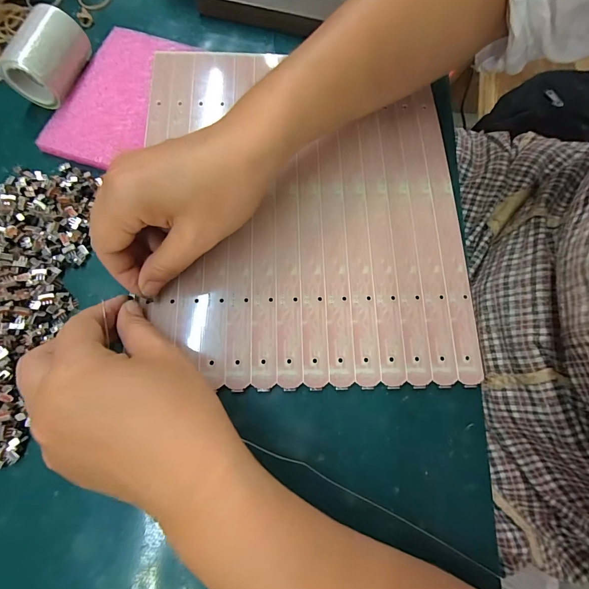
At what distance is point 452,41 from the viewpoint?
0.22m

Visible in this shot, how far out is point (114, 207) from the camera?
0.17 metres

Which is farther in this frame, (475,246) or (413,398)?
(475,246)

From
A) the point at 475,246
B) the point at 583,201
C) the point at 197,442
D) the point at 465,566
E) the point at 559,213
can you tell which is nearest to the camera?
the point at 197,442

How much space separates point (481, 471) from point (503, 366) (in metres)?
0.11

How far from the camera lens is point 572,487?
0.29 m

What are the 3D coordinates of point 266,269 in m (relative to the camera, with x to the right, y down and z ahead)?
(-0.020, -0.018, 0.239)

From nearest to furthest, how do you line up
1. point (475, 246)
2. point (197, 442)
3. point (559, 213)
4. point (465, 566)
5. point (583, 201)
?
1. point (197, 442)
2. point (465, 566)
3. point (583, 201)
4. point (559, 213)
5. point (475, 246)

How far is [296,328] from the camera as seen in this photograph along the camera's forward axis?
0.23 metres

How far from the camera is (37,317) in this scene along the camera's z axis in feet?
0.74

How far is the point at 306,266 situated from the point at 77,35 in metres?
0.28

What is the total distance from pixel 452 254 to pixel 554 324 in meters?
0.10

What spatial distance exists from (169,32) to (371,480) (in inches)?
16.46

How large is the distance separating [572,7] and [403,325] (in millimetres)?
205

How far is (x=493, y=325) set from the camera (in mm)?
305

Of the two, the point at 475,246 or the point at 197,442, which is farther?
the point at 475,246

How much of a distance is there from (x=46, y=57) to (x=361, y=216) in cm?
27.4

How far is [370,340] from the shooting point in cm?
23.0

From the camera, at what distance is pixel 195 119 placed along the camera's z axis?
27.1 centimetres

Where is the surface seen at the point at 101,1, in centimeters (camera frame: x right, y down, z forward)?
(-19.0, -28.7, 32.1)

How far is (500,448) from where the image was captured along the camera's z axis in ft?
1.02

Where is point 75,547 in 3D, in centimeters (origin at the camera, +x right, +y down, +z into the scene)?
(-12.9, 14.8, 19.5)

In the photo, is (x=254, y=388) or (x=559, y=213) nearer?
(x=254, y=388)
